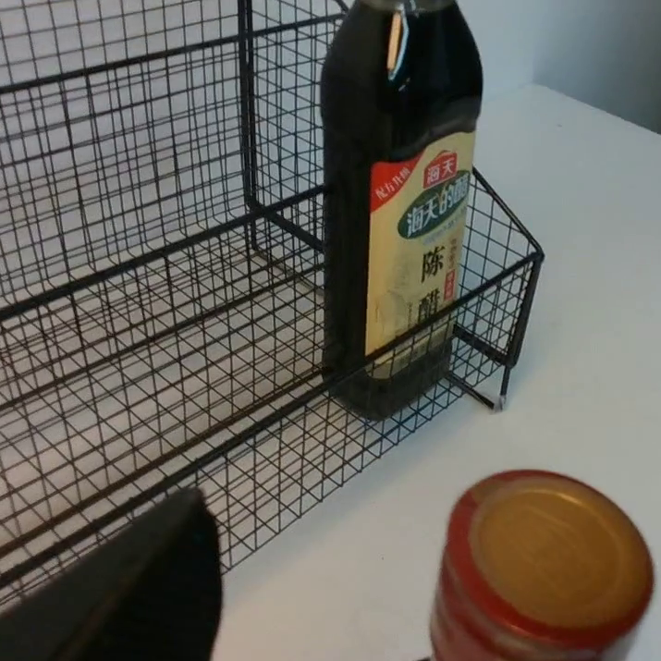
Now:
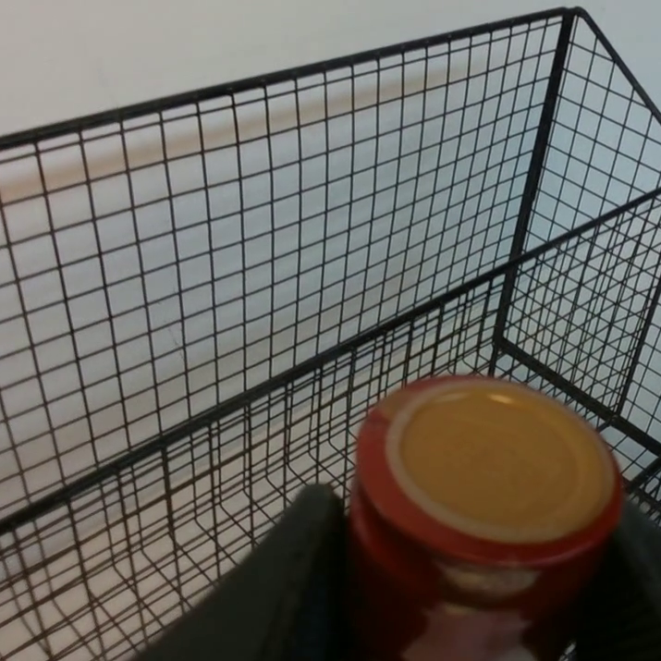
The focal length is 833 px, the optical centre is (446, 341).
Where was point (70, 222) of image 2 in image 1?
out of view
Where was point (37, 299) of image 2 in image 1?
out of view
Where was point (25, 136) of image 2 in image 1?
out of view
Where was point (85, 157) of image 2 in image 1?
out of view
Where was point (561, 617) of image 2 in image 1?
on the gripper
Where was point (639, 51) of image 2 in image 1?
out of view
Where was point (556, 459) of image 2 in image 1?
on the gripper
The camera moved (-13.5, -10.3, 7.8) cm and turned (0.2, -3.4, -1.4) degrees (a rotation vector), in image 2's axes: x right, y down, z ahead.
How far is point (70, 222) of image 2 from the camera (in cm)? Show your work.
Same point in image 1: out of view, so can't triangulate
Depth by eye: about 32.6 cm
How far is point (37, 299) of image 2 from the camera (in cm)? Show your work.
Same point in image 1: out of view, so can't triangulate
Depth by eye: about 33.2 cm
